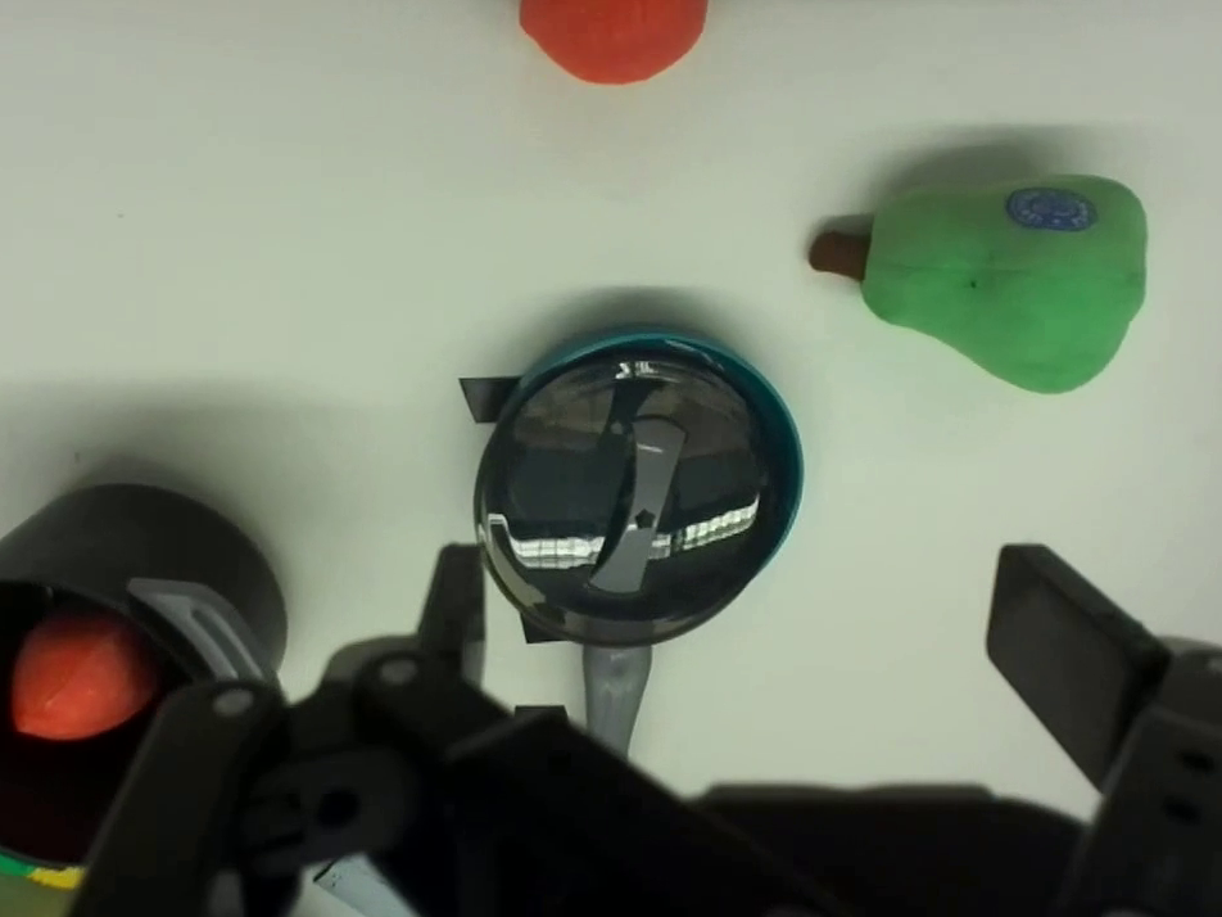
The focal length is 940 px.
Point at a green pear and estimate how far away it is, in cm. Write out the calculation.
Location: (1010, 296)
Endpoints: (977, 184), (977, 365)
Apparent size = 365 − 184 = 181 px
Actual size ≈ 5.7 cm
Depth = focal length × actual size / apparent size = 940 × 5.7 / 181 = 29.6 cm
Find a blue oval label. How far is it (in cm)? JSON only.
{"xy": [1051, 208], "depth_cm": 28.1}
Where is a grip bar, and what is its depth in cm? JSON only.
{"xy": [639, 510], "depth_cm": 33.6}
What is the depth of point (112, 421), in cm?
35.2
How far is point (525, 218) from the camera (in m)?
0.325
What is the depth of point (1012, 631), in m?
0.153
